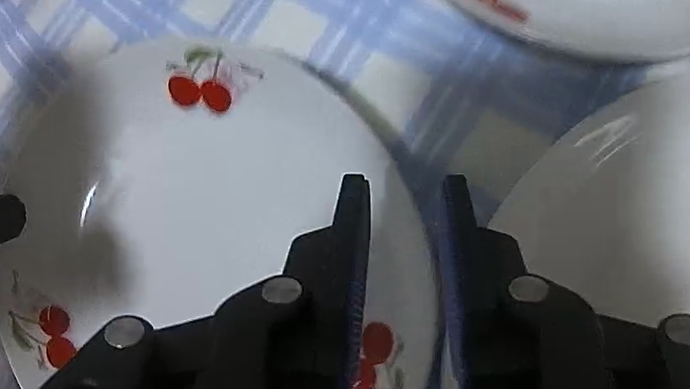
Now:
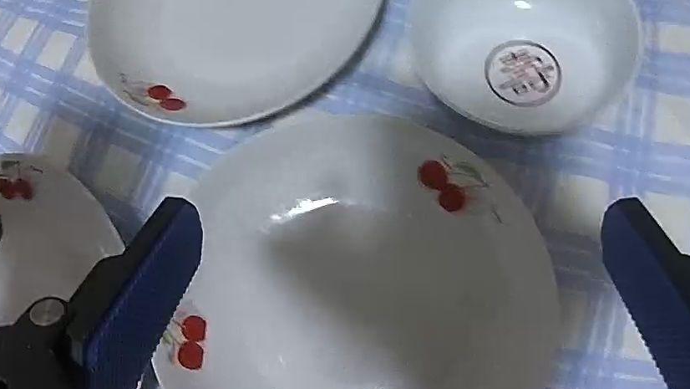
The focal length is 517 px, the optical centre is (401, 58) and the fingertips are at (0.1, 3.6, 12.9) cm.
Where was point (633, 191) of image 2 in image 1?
out of view
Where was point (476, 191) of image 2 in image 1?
out of view
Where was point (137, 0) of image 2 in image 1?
out of view
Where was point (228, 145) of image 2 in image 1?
[579, 85]
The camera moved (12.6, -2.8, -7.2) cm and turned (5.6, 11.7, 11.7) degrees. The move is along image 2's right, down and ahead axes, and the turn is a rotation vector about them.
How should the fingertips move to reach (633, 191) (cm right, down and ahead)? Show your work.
In image 1: out of view, so can't triangulate
Depth ≈ 24.1 cm
Right of the camera ≈ 11.9 cm
Down from the camera ≈ 6.8 cm
Offset = (right, down, depth) - fingertips = (11.9, 6.8, 24.1) - (0.1, 3.6, 12.9) = (11.8, 3.2, 11.2) cm
Is that point where the fingertips would close? no
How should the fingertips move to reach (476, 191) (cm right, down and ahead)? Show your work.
In image 1: out of view, so can't triangulate
Depth ≈ 23.4 cm
Right of the camera ≈ 3.5 cm
Down from the camera ≈ 6.2 cm
Offset = (right, down, depth) - fingertips = (3.5, 6.2, 23.4) - (0.1, 3.6, 12.9) = (3.4, 2.6, 10.5) cm
Is that point where the fingertips would close? no
